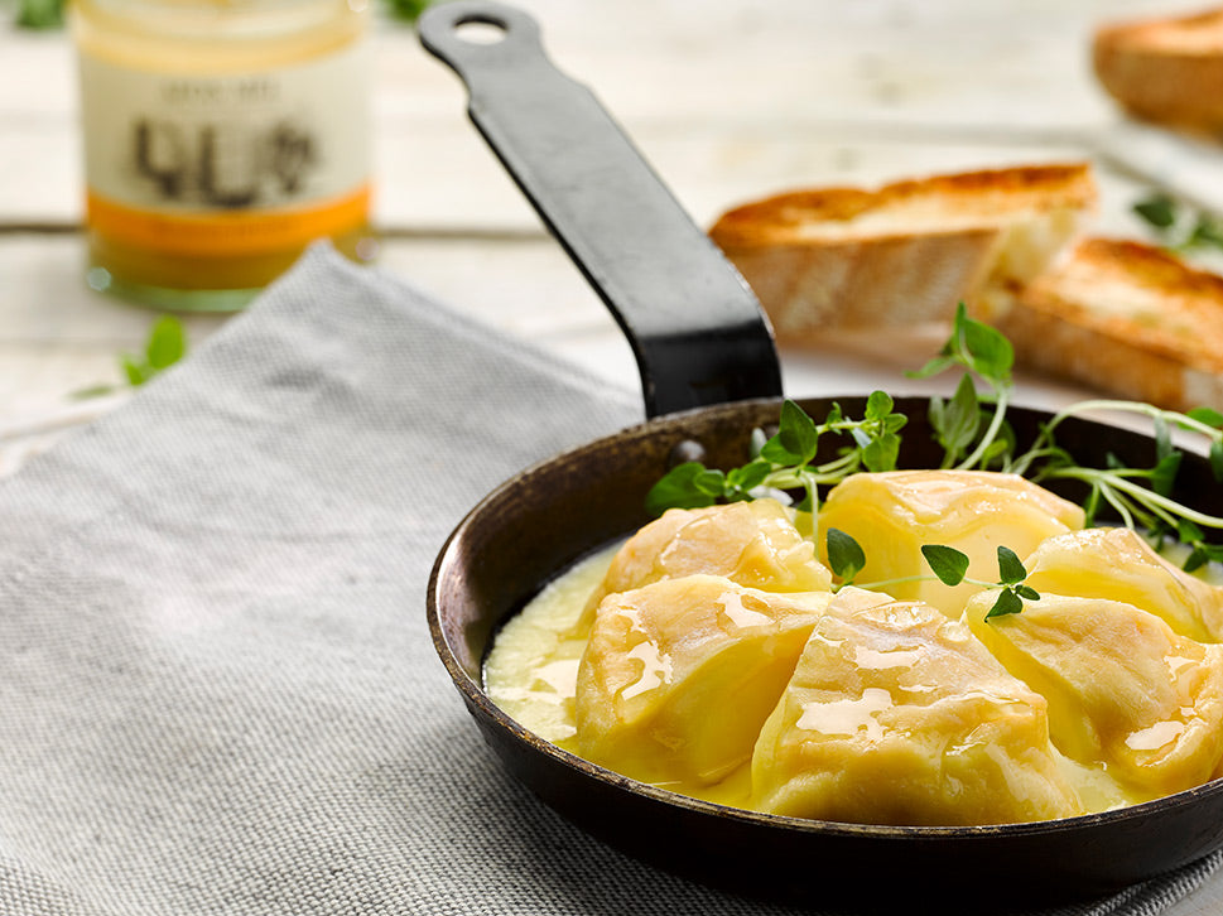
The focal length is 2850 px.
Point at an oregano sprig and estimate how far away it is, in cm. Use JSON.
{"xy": [790, 459], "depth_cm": 51.1}
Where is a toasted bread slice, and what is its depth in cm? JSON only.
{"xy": [905, 245], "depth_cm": 68.6}
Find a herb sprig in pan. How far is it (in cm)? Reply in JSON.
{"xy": [1107, 487], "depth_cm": 53.5}
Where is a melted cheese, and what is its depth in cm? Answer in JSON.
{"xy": [904, 665], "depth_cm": 45.0}
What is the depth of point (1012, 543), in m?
0.496
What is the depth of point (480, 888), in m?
0.473
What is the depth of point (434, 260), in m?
0.812
